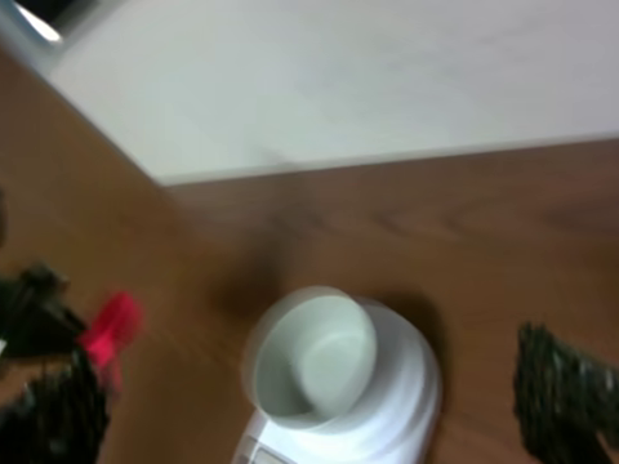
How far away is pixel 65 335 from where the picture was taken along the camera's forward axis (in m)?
0.37

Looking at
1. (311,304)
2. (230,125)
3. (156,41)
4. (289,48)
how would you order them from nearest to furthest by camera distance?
1. (311,304)
2. (289,48)
3. (156,41)
4. (230,125)

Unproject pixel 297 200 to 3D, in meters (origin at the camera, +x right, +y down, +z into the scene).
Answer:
(-0.019, -0.048, 0.643)

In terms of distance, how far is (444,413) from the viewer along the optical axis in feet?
1.13

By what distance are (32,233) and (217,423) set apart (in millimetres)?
686

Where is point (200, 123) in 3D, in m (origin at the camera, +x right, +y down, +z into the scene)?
(-0.191, -0.191, 0.725)

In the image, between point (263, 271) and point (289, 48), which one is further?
point (263, 271)

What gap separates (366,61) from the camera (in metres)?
0.48

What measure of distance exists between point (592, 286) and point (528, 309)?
2.06 inches

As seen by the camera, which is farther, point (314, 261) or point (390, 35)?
point (314, 261)

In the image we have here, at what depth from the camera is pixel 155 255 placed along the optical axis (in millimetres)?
761

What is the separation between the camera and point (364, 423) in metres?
0.33

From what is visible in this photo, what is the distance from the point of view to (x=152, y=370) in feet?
1.84

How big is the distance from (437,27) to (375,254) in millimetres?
246

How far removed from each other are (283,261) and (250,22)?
30.4 cm

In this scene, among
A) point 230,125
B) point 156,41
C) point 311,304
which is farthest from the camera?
point 230,125

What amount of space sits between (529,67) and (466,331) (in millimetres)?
263

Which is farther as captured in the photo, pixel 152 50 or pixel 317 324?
pixel 152 50

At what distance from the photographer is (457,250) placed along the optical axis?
0.44 meters

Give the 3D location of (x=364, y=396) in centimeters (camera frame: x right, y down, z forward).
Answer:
(4.4, 13.3, 33.9)

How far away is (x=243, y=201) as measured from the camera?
723mm

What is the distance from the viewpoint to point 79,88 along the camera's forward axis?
2.705 ft

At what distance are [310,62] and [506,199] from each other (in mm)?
279
